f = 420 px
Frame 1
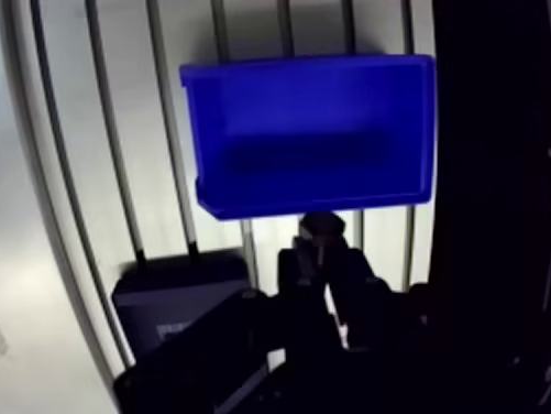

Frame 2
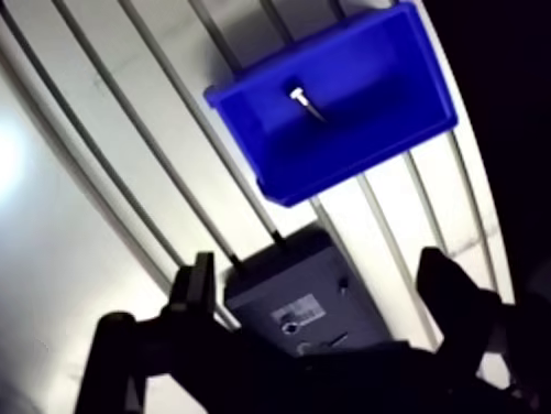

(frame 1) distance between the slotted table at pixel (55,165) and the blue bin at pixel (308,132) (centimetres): 21.8
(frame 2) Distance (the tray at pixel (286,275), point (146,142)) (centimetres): 18.0
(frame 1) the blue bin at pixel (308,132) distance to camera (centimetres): 33.4
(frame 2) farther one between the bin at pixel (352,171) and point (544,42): point (544,42)
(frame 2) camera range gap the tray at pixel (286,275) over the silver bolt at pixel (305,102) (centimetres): 5.5
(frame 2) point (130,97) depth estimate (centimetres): 34.4
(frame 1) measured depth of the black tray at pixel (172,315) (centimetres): 38.8
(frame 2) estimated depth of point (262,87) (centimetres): 34.7
